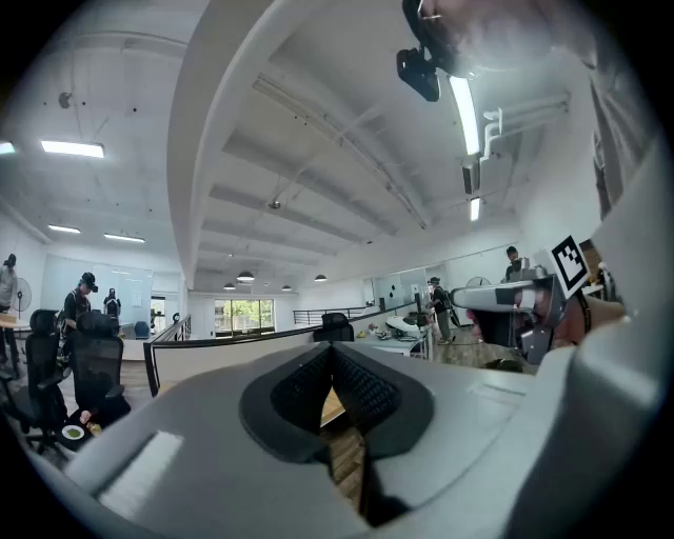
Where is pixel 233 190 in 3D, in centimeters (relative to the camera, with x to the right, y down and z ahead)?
(-224.0, -170.6, 301.0)

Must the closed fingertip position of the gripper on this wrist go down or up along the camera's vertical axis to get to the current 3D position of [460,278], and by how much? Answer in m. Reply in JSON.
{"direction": "down", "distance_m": 0.353}

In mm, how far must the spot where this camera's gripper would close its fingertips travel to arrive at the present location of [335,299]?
7021

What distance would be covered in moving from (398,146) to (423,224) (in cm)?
319.7

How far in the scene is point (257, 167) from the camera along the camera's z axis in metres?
2.57

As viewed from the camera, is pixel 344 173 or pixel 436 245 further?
pixel 436 245

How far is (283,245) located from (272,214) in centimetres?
185.0

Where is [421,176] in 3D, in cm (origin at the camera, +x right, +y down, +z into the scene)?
(187.7, -191.5, 286.3)

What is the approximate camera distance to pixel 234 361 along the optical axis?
0.99 m

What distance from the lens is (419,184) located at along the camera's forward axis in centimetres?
314.0

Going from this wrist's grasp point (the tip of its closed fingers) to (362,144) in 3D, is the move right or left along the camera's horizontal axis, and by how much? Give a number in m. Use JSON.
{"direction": "right", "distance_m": 0.456}

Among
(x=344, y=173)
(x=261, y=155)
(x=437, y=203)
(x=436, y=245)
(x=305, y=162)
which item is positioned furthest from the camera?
(x=436, y=245)

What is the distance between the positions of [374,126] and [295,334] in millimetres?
2884

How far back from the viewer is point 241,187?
301.9cm

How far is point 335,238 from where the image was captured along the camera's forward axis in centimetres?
622.9

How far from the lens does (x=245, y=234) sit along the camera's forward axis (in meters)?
4.66

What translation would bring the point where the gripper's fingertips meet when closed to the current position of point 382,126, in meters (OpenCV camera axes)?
(0.714, -2.101, 1.720)

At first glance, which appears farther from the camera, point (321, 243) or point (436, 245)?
point (321, 243)

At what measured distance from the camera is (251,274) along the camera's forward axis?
457.7 cm

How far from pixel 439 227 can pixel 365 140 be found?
13.897ft

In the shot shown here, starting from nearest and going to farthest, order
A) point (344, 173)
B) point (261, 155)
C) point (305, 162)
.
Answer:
point (261, 155), point (305, 162), point (344, 173)

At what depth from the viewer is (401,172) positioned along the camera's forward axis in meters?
2.77

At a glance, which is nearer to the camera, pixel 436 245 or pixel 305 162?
pixel 305 162

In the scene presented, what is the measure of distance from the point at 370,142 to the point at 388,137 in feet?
0.97

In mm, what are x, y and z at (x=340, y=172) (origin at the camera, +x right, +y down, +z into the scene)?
(144, -1898, 2925)

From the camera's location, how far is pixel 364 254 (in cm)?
669.8

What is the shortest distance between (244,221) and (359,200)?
335.3 centimetres
